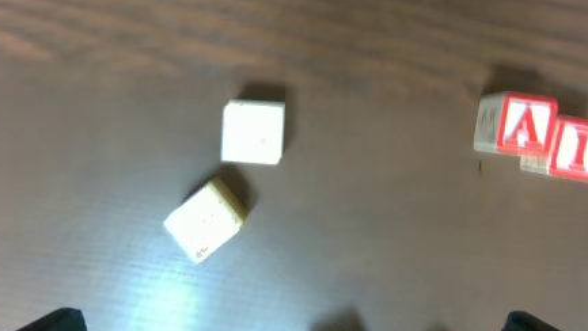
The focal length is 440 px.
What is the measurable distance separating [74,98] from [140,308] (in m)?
0.133

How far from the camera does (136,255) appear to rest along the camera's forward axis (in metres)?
0.266

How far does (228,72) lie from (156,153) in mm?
64

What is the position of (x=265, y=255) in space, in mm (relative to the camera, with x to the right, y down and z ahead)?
(-17, 55, 268)

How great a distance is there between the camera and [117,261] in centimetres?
26.6

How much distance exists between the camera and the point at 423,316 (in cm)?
27.3

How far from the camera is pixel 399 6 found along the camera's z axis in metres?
0.256

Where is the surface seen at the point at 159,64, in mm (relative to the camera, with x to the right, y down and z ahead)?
(-78, -59, 256)

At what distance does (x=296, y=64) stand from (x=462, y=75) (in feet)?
0.319

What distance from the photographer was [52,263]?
26.5 centimetres

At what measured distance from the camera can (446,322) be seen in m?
0.274

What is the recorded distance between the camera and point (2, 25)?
0.829 ft

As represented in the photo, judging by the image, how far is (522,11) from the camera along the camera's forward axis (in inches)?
10.16

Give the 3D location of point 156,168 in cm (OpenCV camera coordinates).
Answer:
(-8.2, 0.2, 26.2)

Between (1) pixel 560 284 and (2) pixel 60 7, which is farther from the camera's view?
(1) pixel 560 284

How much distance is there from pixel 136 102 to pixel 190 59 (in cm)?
4.1

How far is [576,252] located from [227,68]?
0.241 meters

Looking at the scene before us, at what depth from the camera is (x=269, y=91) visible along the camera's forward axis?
259 mm

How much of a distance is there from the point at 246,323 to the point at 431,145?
0.513ft
